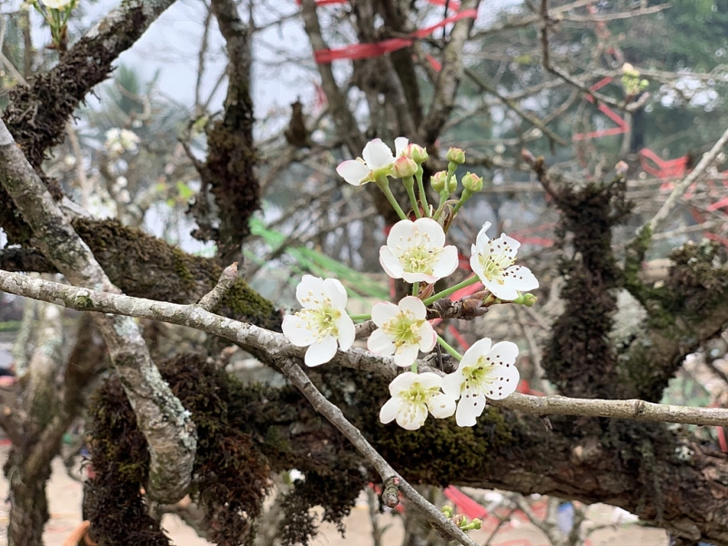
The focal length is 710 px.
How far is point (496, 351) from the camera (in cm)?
24.4
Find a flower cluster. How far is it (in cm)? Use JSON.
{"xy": [411, 312], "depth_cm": 22.8}
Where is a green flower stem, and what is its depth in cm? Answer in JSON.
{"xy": [451, 289], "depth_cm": 25.0}
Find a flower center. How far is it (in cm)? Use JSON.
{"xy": [321, 318], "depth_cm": 24.4}
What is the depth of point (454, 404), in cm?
23.3
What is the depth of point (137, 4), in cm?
38.3
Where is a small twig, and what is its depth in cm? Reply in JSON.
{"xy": [219, 288], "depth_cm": 26.7}
